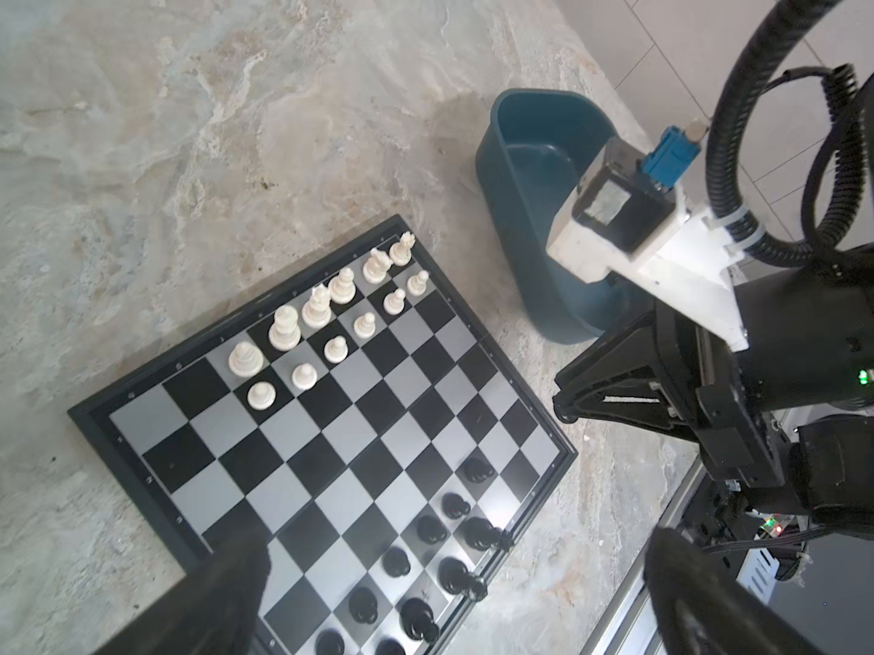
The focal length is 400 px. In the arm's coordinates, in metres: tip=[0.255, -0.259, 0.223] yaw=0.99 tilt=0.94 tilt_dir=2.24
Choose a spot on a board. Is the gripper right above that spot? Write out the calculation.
Board: at (326, 471)
Spot straight below the gripper: (330, 523)
Error right in the picture ≈ -0.007 m
Error up in the picture ≈ 0.029 m
Picture right, in the arm's axes = (cos(yaw), sin(yaw)) = (cos(0.99), sin(0.99)) = (0.549, 0.836)
Picture up, in the arm's axes = (-sin(yaw), cos(yaw)) = (-0.836, 0.549)
Move = error right · picture right + error up · picture up = -0.007 · (0.549, 0.836) + 0.029 · (-0.836, 0.549) = (-0.028, 0.010) m
Target = tip + move = (0.255, -0.259) + (-0.028, 0.010) = (0.227, -0.249) m
Distance to move = √((-0.028)² + 0.010²) = 0.030 m
Lined up (within 0.02 m)? 0.030 ≥ 0.02, so no
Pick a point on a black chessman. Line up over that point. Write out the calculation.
Black chessman: at (418, 622)
Spot straight below the gripper: (330, 523)
Error right in the picture ≈ 0.058 m
Error up in the picture ≈ -0.054 m
Picture right, in the arm's axes = (cos(yaw), sin(yaw)) = (cos(0.99), sin(0.99)) = (0.549, 0.836)
Picture up, in the arm's axes = (-sin(yaw), cos(yaw)) = (-0.836, 0.549)
Move = error right · picture right + error up · picture up = 0.058 · (0.549, 0.836) + (-0.054) · (-0.836, 0.549) = (0.077, 0.019) m
Target = tip + move = (0.255, -0.259) + (0.077, 0.019) = (0.332, -0.240) m
Distance to move = √(0.077² + 0.019²) = 0.079 m
Lined up to begin with (within 0.02 m)? 0.079 ≥ 0.02, so no
